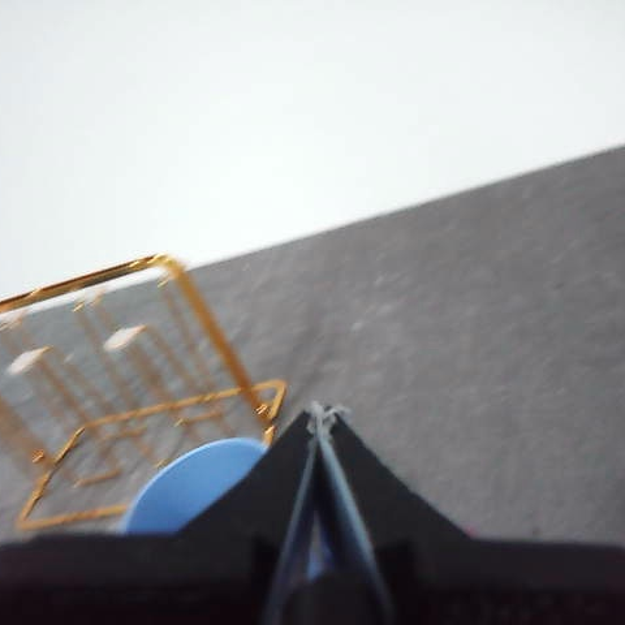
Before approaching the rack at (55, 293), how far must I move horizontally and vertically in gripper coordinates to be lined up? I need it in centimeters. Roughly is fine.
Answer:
Left: 19 cm / down: 7 cm
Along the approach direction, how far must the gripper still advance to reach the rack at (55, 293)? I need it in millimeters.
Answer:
282 mm
